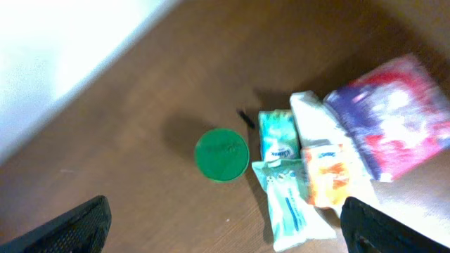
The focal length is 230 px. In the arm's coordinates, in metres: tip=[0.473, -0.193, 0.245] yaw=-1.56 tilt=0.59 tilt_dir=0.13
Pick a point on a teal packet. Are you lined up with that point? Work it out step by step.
Teal packet: pixel (280, 147)
Where the gripper would land: (235, 178)
Error right in the image ≈ 0.061 m
Error up in the image ≈ 0.039 m
Image right, in the arm's axes = (cos(yaw), sin(yaw)) = (cos(-1.56), sin(-1.56)) = (0.011, -1.000)
Image up, in the arm's axes = (-sin(yaw), cos(yaw)) = (1.000, 0.011)
Move = error right * image right + error up * image up = 0.061 * (0.011, -1.000) + 0.039 * (1.000, 0.011) = (0.040, -0.061) m
Target = tip + move = (0.473, -0.193) + (0.040, -0.061) = (0.513, -0.254) m
Length of the move = sqrt(0.040^2 + (-0.061)^2) = 0.073 m
Lined up (within 0.02 m)? 0.073 >= 0.02, so no
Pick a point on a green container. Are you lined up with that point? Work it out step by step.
Green container: pixel (222, 154)
Where the gripper would land: (235, 178)
Error right in the image ≈ -0.015 m
Error up in the image ≈ 0.028 m
Image right, in the arm's axes = (cos(yaw), sin(yaw)) = (cos(-1.56), sin(-1.56)) = (0.011, -1.000)
Image up, in the arm's axes = (-sin(yaw), cos(yaw)) = (1.000, 0.011)
Move = error right * image right + error up * image up = -0.015 * (0.011, -1.000) + 0.028 * (1.000, 0.011) = (0.028, 0.015) m
Target = tip + move = (0.473, -0.193) + (0.028, 0.015) = (0.501, -0.178) m
Length of the move = sqrt(0.028^2 + 0.015^2) = 0.032 m
Lined up (within 0.02 m)? 0.032 >= 0.02, so no
